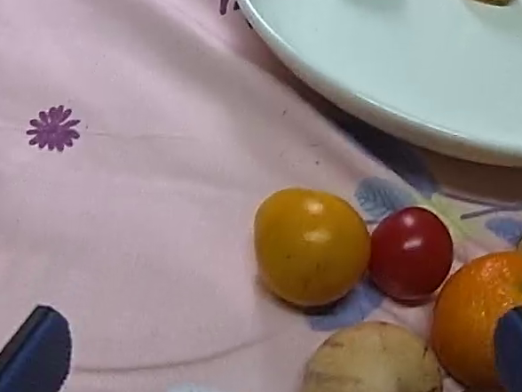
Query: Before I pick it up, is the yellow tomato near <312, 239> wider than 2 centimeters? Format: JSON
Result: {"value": true}
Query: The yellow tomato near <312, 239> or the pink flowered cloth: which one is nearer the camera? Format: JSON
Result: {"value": "yellow tomato"}
